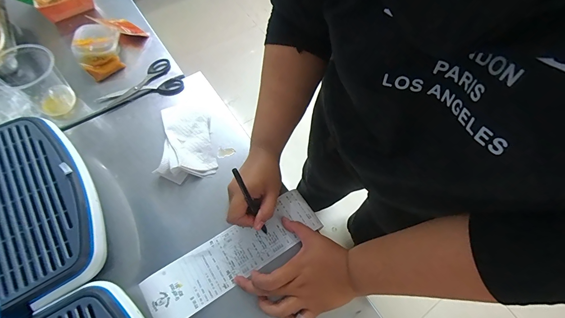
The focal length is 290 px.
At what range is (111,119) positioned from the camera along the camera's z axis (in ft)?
1.698

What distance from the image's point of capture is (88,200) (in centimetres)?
38.3

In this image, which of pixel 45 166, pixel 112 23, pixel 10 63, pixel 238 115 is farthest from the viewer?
pixel 238 115

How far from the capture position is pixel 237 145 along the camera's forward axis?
519 mm

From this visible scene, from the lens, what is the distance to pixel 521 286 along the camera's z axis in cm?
25.5

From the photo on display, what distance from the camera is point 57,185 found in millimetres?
380

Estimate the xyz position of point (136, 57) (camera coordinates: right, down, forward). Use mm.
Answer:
(-297, -205, 580)

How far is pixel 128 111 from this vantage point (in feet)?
1.732

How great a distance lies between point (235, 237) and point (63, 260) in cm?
21.7

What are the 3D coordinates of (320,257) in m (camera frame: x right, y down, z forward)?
(0.054, 0.140, 0.408)

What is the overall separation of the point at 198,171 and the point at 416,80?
1.185 ft

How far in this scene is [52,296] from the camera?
33.9cm

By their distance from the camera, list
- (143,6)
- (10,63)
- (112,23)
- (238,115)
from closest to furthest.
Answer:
(10,63)
(112,23)
(238,115)
(143,6)

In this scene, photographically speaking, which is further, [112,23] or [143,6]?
[143,6]

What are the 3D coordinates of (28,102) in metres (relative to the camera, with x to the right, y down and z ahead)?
(-0.438, -0.097, 0.493)

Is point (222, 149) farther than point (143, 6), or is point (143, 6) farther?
point (143, 6)

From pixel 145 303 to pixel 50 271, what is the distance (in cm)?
12.7

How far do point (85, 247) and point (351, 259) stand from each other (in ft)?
1.111

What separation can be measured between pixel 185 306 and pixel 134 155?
0.869 ft

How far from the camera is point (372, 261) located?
35.8cm

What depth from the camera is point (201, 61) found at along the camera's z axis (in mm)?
1692

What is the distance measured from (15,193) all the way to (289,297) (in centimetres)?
38.6

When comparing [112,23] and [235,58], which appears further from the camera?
[235,58]
